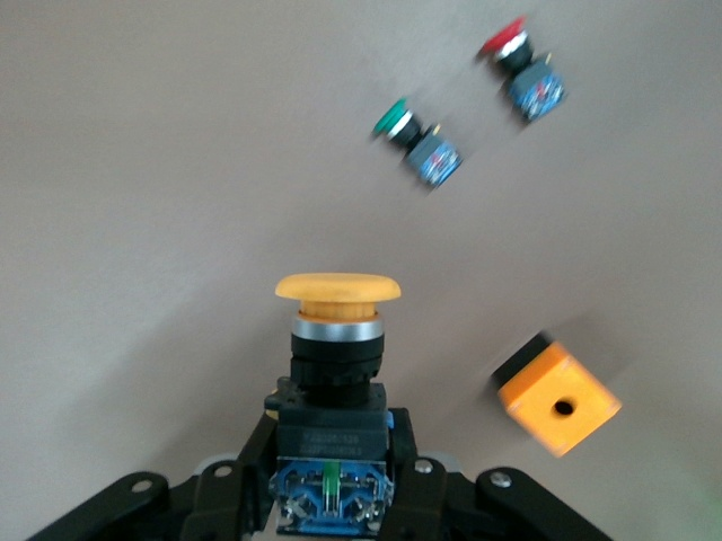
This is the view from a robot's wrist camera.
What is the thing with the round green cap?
A push button switch
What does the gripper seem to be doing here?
Holding a push button
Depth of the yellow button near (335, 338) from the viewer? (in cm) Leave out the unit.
12.6
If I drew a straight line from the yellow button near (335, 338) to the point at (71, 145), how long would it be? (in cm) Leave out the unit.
41.9
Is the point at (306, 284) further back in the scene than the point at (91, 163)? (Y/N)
N
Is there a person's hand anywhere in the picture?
No, there is no hand in view.
